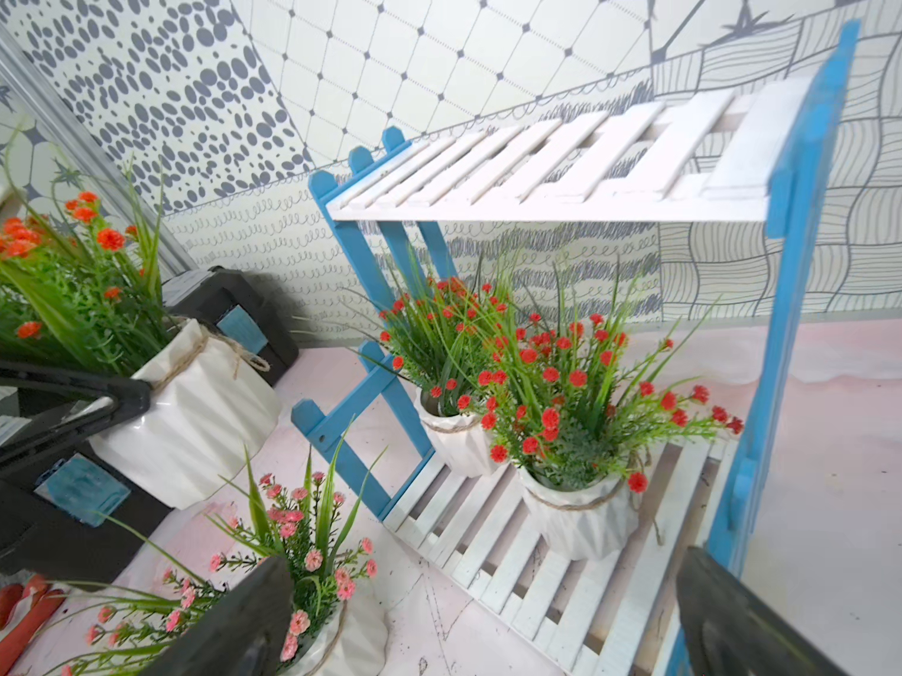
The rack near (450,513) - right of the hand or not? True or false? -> False
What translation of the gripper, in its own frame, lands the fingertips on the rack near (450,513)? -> 2.9 cm to the left, 21.5 cm down, 21.3 cm forward
